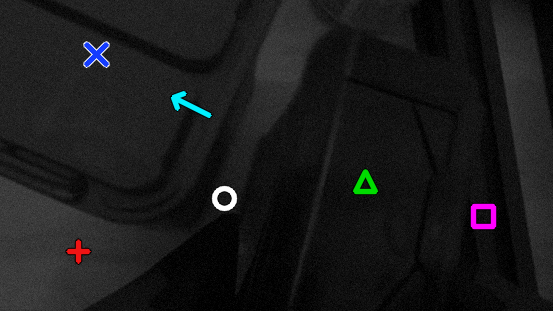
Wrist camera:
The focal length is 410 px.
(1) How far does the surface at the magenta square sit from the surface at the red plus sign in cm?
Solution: 13.1 centimetres
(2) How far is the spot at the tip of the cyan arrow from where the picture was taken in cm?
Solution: 6.3 centimetres
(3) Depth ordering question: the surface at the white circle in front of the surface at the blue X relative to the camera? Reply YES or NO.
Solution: NO
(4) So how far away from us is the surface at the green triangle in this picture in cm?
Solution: 7.0 centimetres
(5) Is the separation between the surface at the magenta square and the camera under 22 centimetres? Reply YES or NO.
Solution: YES
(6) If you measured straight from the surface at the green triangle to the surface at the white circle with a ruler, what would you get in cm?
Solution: 7.9 centimetres
